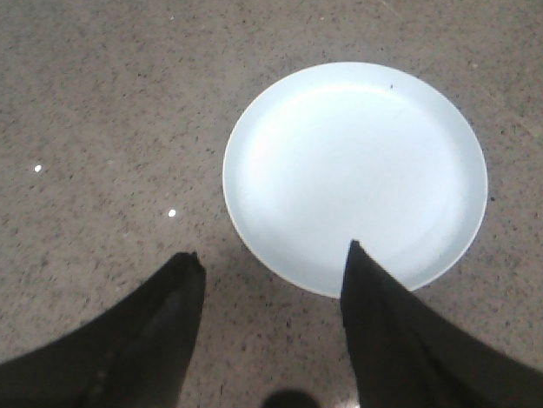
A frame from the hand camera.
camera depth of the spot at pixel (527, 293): 28.6 centimeters
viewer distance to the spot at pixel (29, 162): 34.3 centimeters
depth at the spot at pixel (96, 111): 35.5 centimeters
